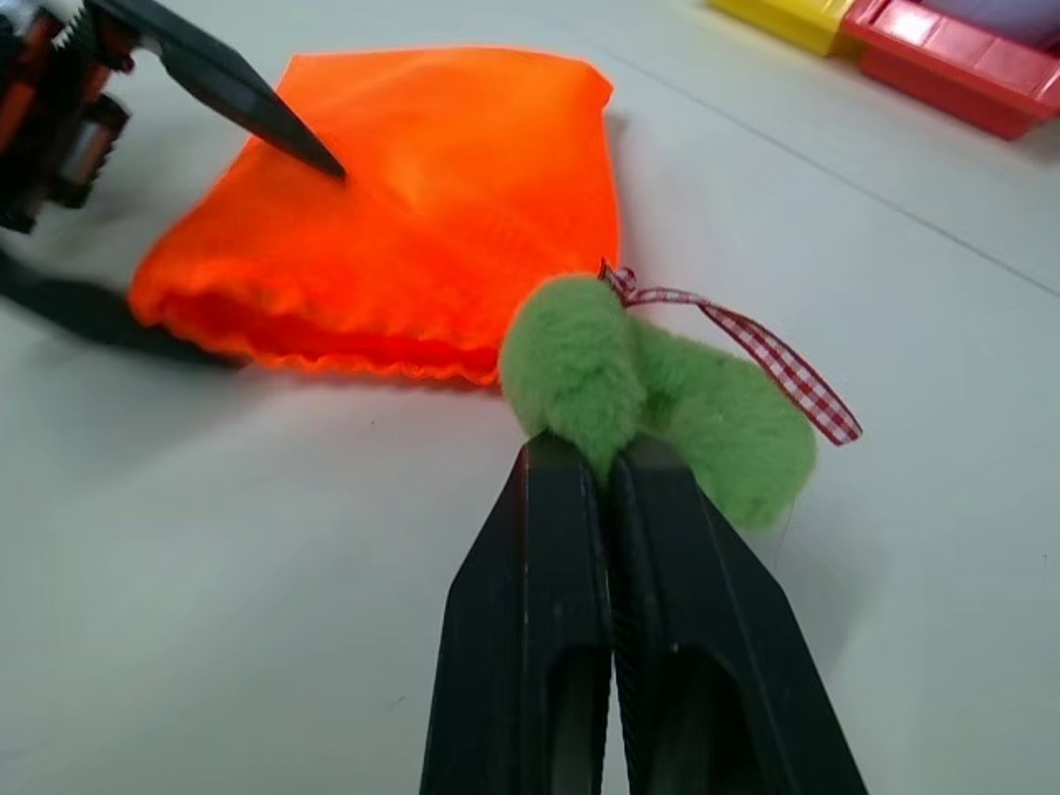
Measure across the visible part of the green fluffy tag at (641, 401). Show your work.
Physical span ≈ 5.9 cm
Endpoints: (509, 330), (801, 487)
Span in the image = √((801 − 509)² + (487 − 330)²) = 332 px
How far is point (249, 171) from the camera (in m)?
0.20
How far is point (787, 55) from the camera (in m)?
0.39
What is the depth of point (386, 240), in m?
0.20
